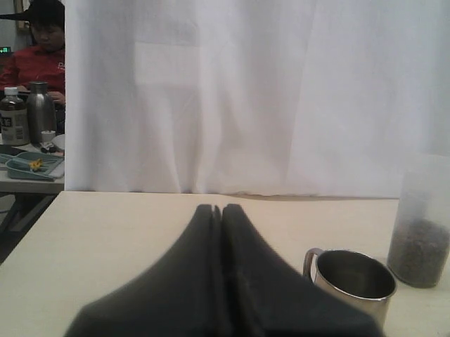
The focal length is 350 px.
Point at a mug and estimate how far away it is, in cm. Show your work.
Location: (352, 276)
Opposite edges: (310, 249), (389, 300)
Apparent size = √((389 − 310)² + (300 − 249)²) = 94 px
Physical size ≈ 10.9 cm
Depth = focal length × physical size ÷ apparent size = 350 × 10.9 ÷ 94 = 40.6 cm
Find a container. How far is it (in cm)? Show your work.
Location: (418, 255)
Opposite edges: (412, 286), (438, 156)
Apparent size = √((438 − 412)² + (286 − 156)²) = 133 px
Physical size ≈ 18.4 cm
Depth = focal length × physical size ÷ apparent size = 350 × 18.4 ÷ 133 = 48.4 cm
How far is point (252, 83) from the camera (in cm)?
65.2
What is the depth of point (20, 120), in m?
0.951
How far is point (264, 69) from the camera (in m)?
0.646
